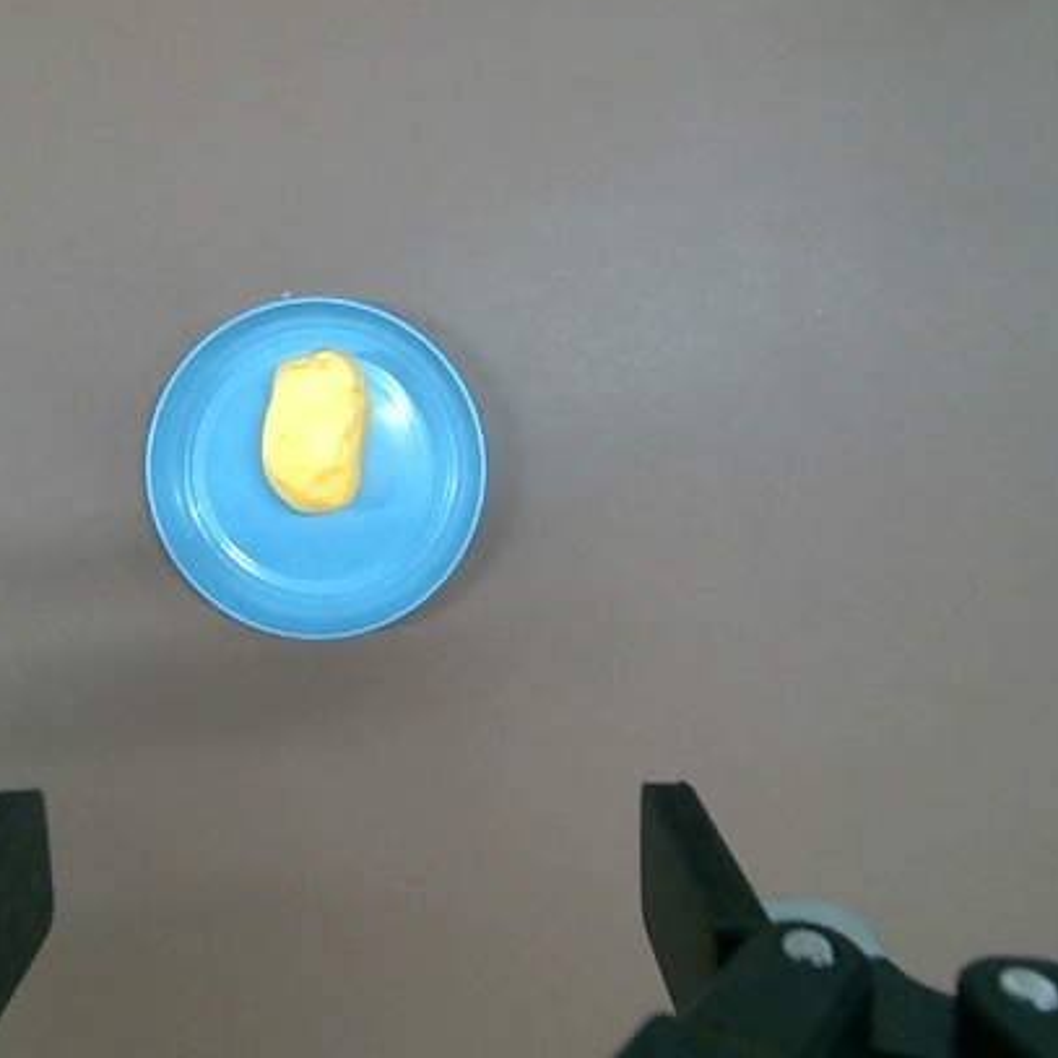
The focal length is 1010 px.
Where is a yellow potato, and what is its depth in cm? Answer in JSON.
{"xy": [315, 427], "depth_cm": 55.6}
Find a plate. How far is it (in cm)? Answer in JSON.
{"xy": [339, 575], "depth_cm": 59.8}
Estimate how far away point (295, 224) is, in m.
0.603
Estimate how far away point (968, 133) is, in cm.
58.0
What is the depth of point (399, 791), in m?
0.608
